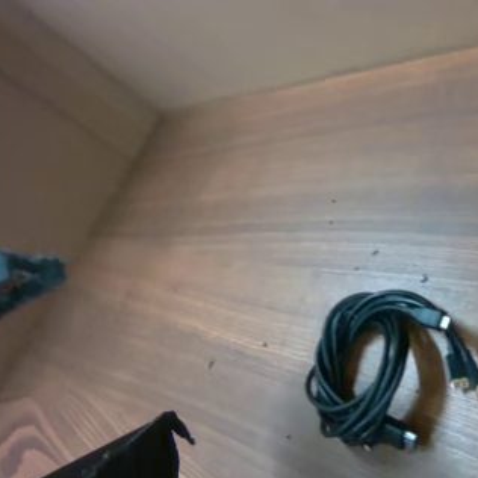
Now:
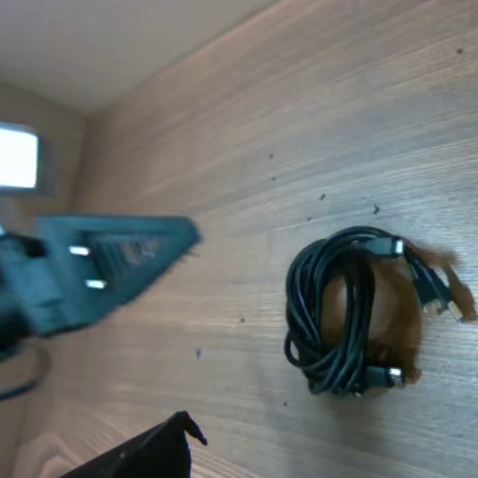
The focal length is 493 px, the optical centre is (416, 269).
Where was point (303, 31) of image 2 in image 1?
[392, 100]
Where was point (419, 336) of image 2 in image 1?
[440, 408]
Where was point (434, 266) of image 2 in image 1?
[470, 347]
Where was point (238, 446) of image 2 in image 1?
[228, 466]
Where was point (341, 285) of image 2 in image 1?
[376, 339]
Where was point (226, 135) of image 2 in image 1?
[294, 169]
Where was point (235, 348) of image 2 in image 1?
[251, 369]
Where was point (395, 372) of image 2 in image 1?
[410, 437]
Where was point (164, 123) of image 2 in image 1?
[236, 141]
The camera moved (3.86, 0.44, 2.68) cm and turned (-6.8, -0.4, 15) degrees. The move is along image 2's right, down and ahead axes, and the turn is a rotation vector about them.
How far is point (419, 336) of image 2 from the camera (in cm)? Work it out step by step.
Same point in image 1: (440, 408)
Lens distortion: small
With the camera's turn undone = (440, 408) rotated by (6.8, 0.4, -15) degrees = (470, 336)
Disparity in x = 470 - 419 = 51 px
Pixels from centre = 470 - 416 = 54 px
Depth = (focal length × move right - pixels from centre × move ahead) / disparity = (493 × 3.86 - 54 × 2.68) / 51 = (1902.98 - 144.72) / 51 = 1758.26 / 51 = 34.5 cm
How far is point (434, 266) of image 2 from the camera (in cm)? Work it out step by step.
Same point in image 1: (470, 347)
Lens distortion: small
With the camera's turn undone = (470, 347) rotated by (6.8, 0.4, -15) degrees = (484, 272)
Disparity in x = 484 - 434 = 50 px
Pixels from centre = 484 - 416 = 68 px
Depth = (focal length × move right - pixels from centre × move ahead) / disparity = (493 × 3.86 - 68 × 2.68) / 50 = (1902.98 - 182.24) / 50 = 1720.74 / 50 = 34.4 cm
